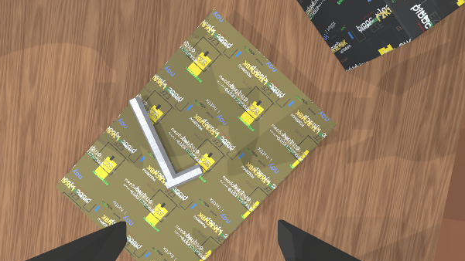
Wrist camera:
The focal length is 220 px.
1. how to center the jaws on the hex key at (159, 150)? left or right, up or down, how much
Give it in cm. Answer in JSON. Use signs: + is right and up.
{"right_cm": -3.7, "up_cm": 3.8}
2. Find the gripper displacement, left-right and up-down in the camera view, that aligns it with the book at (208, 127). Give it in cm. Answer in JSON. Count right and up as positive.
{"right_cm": 0.0, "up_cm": 5.6}
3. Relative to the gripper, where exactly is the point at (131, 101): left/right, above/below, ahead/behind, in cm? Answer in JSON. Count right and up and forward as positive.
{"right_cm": -5.9, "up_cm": 7.6, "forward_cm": 5.7}
